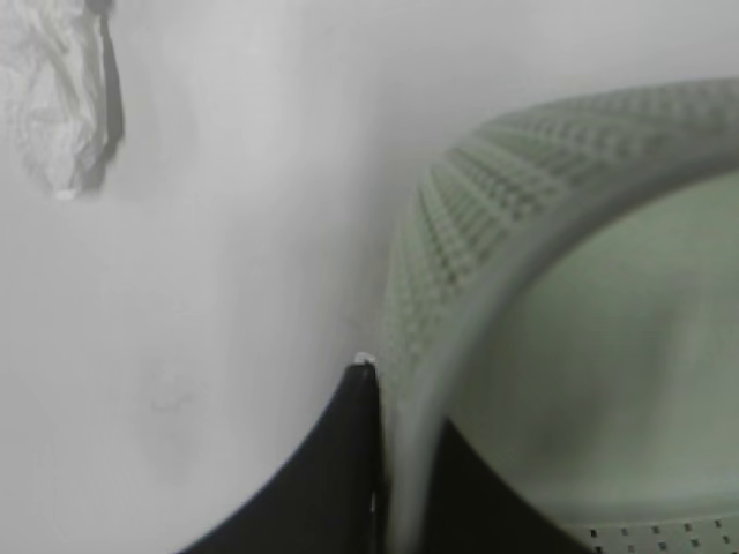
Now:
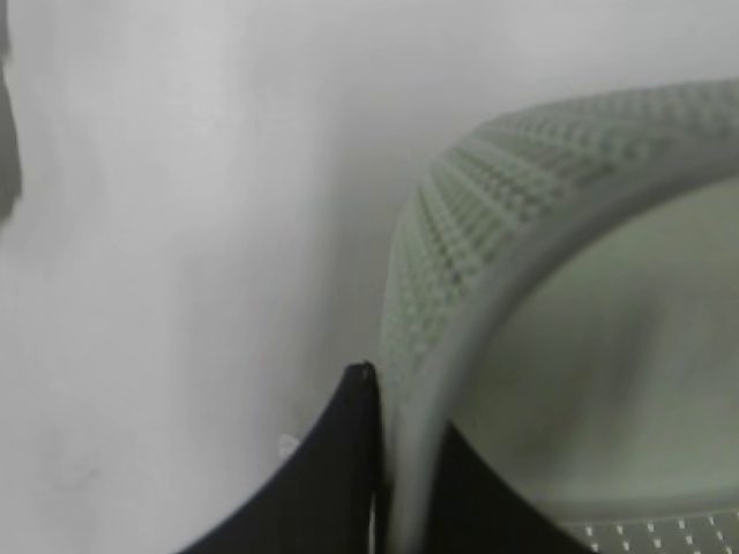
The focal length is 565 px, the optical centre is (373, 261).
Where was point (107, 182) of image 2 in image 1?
[199, 126]
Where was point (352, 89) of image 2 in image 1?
[422, 33]
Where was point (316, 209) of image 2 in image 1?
[386, 150]
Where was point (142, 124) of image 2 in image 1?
[230, 71]
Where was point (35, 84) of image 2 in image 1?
[136, 36]
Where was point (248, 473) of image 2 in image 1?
[320, 401]
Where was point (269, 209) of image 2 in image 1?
[343, 150]
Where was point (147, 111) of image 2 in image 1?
[234, 59]
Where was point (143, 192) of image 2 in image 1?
[230, 135]
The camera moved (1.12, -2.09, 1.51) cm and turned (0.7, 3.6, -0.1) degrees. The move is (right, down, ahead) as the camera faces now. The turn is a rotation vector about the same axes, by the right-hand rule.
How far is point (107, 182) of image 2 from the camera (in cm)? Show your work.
In image 1: (199, 126)
Lens distortion: small
With the camera's turn undone = (199, 126) rotated by (-0.7, -3.6, 0.1) degrees = (160, 130)
Parallax in x = 160 - 107 = 53 px
Pixels from centre = 160 - 373 = -213 px
Depth = (focal length × move right - pixels from centre × move ahead) / parallax = (565 × 1.12 - (-213) × 1.51) / 53 = (632.8 - (-321.63)) / 53 = 954.43 / 53 = 18.0 cm
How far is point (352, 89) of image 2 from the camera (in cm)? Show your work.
In image 1: (422, 33)
Lens distortion: small
With the camera's turn undone = (422, 33) rotated by (-0.7, -3.6, 0.1) degrees = (387, 42)
Parallax in y = 42 - 89 = -47 px
Pixels from centre = 42 - 261 = -219 px
Depth = (focal length × move down - pixels from centre × move ahead) / parallax = (565 × (-2.09) - (-219) × 1.51) / (-47) = (-1180.85 - (-330.69)) / (-47) = -850.16 / (-47) = 18.1 cm
